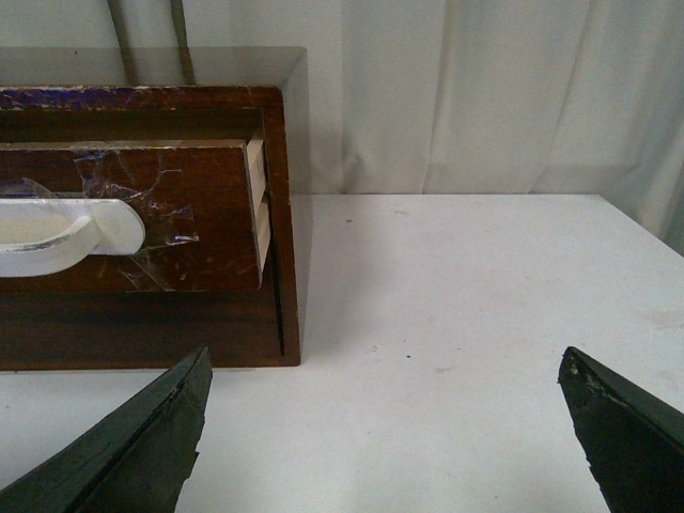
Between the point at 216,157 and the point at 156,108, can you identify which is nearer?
the point at 216,157

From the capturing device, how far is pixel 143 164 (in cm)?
19.6

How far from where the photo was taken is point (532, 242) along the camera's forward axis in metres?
0.542

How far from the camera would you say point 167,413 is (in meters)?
0.080

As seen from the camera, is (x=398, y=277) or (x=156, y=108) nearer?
(x=156, y=108)

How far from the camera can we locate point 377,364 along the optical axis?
35.8cm

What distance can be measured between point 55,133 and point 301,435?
0.806 ft

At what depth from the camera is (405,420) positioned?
30.9cm

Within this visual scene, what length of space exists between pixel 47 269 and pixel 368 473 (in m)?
0.217

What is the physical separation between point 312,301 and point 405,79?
0.321 meters

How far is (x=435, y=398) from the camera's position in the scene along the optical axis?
1.073ft

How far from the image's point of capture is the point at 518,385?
33.8 centimetres

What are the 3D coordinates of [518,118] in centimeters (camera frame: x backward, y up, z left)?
(-58.0, 19.7, -24.2)

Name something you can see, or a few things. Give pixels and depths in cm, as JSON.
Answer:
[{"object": "pale curtain", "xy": [481, 87], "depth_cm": 55.5}]

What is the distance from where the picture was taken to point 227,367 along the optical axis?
0.346 metres

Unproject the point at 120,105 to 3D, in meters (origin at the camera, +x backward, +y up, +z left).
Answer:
(-0.235, 0.087, 0.124)

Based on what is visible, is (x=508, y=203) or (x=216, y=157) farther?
(x=508, y=203)

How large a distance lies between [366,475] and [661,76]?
0.617 metres
